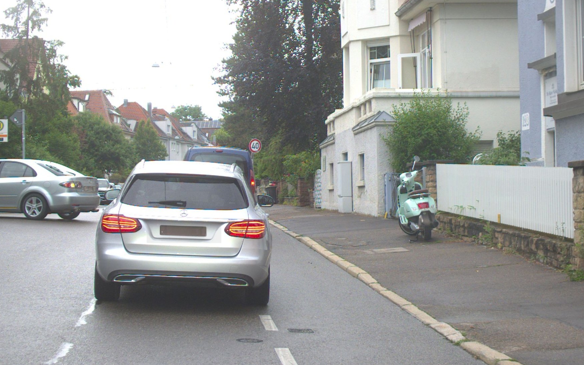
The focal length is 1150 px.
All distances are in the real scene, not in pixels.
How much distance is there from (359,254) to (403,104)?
1093 cm

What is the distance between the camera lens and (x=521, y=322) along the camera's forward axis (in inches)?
421

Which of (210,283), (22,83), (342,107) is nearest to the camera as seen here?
(210,283)

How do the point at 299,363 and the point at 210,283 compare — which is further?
the point at 210,283

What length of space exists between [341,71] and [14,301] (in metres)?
29.6

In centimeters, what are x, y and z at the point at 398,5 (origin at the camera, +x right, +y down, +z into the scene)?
(294, -483, 3162)

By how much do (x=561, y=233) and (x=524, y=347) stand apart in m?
6.35

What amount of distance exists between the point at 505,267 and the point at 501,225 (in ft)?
9.89

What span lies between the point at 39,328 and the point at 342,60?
32.0 metres

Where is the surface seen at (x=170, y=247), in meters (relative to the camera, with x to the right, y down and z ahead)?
(-1.14, 0.60, 10.71)

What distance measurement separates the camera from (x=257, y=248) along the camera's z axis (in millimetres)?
10822

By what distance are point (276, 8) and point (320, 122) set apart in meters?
4.31

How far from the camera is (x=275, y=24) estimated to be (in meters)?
42.2

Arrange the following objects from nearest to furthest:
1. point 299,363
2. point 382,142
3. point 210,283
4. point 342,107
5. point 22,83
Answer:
point 299,363 → point 210,283 → point 382,142 → point 342,107 → point 22,83

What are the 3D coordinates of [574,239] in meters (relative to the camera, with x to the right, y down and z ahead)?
(3.60, 0.72, 14.65)

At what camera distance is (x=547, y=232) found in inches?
636

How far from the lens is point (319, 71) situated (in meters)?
39.8

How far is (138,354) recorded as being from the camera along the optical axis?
8616 millimetres

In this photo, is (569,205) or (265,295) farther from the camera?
(569,205)

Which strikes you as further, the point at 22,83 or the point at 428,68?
the point at 22,83

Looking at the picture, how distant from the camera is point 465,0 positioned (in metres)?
28.4

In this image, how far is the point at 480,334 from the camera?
32.6ft

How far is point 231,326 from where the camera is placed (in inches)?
414
